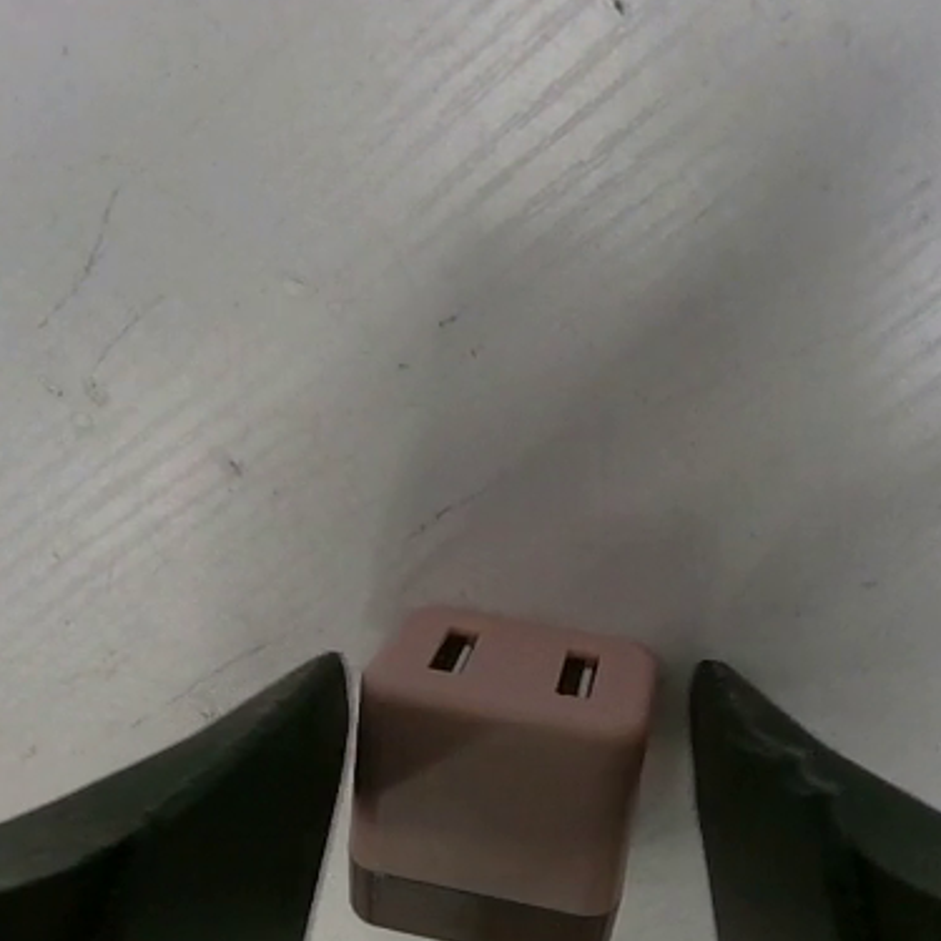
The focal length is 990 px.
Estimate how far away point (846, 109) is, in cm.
11.4
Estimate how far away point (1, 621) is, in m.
0.169
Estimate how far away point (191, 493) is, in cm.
15.1
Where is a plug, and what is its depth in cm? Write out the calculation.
Position in the image: (500, 726)
Edges: (356, 771), (631, 818)
Size in the image = sqrt((631 - 356)^2 + (818 - 771)^2) = 279 px
Actual size: about 3.9 cm
Distance = focal length * actual size / size in the image = 990 * 3.9 / 279 = 13.8 cm
